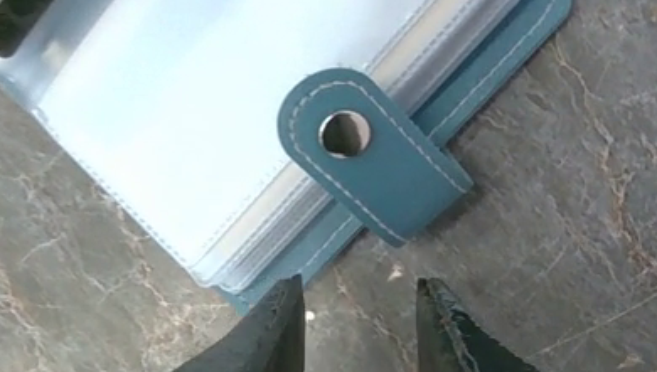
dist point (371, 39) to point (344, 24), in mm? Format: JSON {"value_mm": 6}
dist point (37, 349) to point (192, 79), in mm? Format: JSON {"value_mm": 89}
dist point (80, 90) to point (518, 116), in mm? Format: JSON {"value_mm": 96}
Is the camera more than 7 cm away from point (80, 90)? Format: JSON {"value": true}
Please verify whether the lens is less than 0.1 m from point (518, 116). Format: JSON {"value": false}
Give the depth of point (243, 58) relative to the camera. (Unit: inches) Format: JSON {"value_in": 6.0}
